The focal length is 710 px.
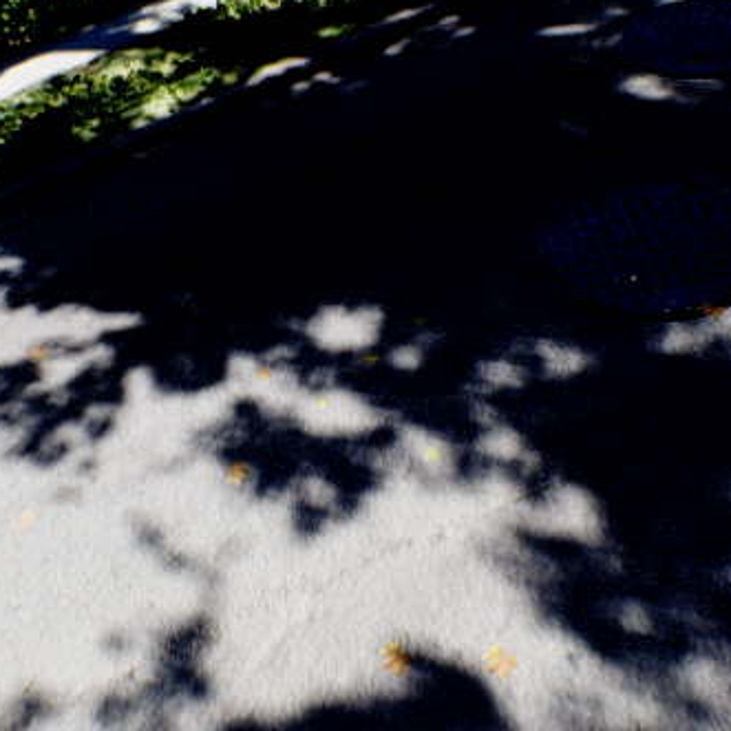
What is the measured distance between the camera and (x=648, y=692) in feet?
8.99

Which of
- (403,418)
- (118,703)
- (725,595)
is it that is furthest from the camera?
(403,418)

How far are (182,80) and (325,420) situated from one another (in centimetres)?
429

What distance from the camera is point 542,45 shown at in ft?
17.7

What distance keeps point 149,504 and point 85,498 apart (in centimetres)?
41

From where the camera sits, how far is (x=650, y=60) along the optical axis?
4.93m

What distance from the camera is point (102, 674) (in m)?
3.22

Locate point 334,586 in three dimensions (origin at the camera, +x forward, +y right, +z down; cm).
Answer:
(321, -15, 93)

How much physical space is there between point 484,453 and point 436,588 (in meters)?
0.65

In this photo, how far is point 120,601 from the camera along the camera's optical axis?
11.2ft

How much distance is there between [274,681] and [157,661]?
0.55 meters

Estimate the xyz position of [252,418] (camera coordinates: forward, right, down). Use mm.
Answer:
(3870, -627, 269)

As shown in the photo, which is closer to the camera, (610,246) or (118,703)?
(118,703)

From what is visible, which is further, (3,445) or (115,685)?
(3,445)

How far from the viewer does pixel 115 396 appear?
422 cm

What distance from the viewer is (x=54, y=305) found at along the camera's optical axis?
194 inches

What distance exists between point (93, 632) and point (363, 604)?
127 cm

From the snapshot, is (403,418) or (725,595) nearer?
(725,595)

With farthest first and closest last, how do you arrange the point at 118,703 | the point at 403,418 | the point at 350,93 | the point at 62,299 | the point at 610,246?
the point at 350,93, the point at 62,299, the point at 610,246, the point at 403,418, the point at 118,703

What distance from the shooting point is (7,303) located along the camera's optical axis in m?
5.07

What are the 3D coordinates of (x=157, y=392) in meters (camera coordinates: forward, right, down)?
(4.16, -1.25, 0.14)

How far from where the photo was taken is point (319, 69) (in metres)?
6.05

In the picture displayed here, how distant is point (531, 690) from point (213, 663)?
129cm
